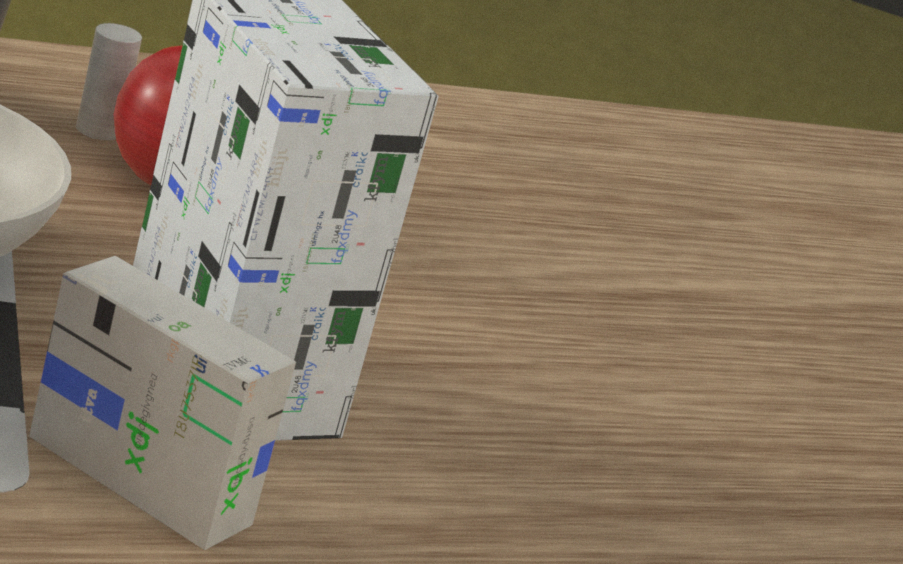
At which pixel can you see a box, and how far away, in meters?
(160, 400), 0.767 meters

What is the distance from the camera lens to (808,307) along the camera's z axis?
3.670 feet

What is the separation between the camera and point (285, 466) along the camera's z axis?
0.840 meters

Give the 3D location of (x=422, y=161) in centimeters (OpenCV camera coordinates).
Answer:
(-1.6, -6.5, 115.6)

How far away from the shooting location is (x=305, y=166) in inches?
31.23

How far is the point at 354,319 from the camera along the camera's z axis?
84.1cm

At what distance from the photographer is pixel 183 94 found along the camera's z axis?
0.855 metres

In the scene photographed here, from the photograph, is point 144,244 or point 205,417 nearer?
point 205,417

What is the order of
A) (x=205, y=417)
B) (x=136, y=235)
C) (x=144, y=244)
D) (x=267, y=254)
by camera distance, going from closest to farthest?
(x=205, y=417), (x=267, y=254), (x=144, y=244), (x=136, y=235)

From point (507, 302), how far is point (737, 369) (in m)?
0.116

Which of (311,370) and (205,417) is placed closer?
(205,417)

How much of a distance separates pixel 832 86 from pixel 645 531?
109.32 inches

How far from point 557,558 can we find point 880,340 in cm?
33.6

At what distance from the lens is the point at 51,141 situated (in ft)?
3.094

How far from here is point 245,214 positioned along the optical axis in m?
0.803

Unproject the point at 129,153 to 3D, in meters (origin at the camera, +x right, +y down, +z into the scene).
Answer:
(-0.153, -0.061, 1.010)

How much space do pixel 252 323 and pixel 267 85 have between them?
95 millimetres

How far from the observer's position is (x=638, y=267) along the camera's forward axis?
3.630ft
